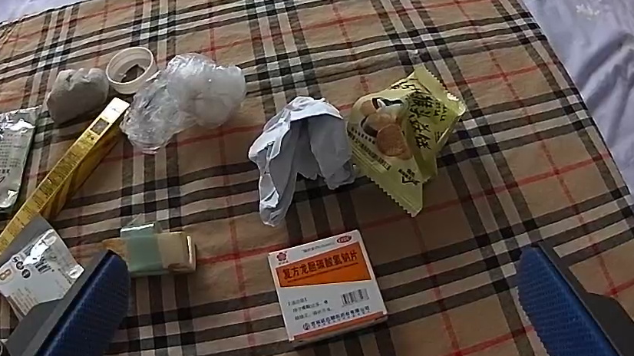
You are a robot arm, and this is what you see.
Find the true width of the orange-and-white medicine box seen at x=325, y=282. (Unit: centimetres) 5.0 centimetres
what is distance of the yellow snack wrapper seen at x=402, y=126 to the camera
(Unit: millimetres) 254 millimetres
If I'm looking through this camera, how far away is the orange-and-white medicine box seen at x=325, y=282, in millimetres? 227 millimetres
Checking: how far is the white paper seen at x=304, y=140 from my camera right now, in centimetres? 25.3 centimetres
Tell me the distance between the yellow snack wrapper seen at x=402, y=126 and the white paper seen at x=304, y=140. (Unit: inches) 2.1 inches
